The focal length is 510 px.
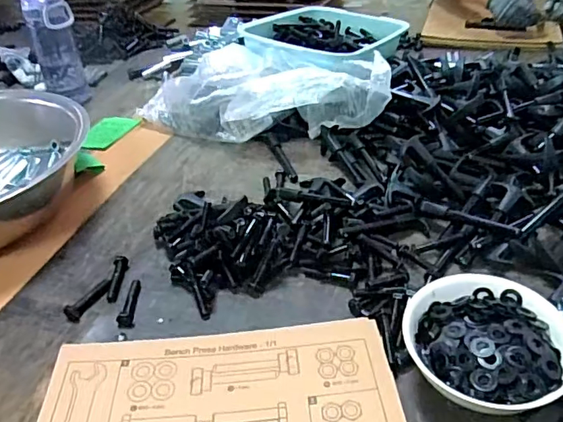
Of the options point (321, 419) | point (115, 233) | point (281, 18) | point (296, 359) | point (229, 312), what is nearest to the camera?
point (321, 419)

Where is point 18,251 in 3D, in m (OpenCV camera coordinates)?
(-0.327, 0.050, 0.631)

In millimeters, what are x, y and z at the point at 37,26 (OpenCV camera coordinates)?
(-452, -342, 938)

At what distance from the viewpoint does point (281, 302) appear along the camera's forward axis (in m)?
0.56

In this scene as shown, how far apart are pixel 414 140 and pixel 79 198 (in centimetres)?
47.4

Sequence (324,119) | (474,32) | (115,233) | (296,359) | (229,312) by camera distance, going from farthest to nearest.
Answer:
(474,32), (324,119), (115,233), (229,312), (296,359)

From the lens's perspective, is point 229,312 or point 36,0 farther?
point 36,0

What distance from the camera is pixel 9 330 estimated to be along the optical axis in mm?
533

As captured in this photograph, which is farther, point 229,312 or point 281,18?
point 281,18

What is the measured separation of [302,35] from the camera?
0.98 metres

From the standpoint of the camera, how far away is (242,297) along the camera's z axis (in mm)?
565

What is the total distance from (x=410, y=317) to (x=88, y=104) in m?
0.87

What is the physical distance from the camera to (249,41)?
0.91m

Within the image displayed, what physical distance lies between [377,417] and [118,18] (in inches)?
47.16

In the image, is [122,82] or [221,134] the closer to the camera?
[221,134]

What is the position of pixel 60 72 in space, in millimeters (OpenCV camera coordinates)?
(-453, -284, 1040)

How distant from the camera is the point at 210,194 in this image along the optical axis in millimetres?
740

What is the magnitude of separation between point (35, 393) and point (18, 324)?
3.95 inches

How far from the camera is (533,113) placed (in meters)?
0.76

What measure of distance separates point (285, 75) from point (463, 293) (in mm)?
449

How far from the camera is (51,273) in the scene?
602 millimetres

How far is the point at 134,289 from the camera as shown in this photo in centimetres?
57.3

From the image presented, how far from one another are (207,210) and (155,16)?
124.2cm
